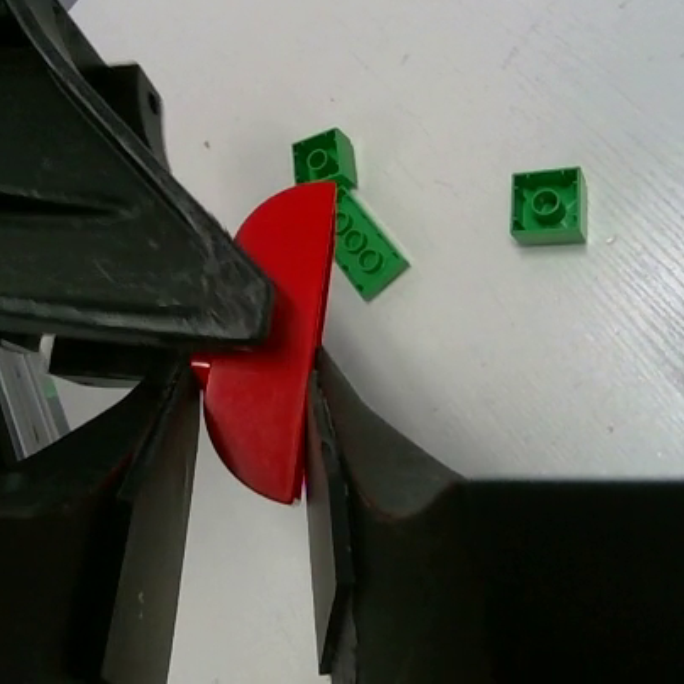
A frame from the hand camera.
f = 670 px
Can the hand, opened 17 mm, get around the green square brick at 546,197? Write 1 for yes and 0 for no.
0
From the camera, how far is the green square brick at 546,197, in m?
Around 0.323 m.
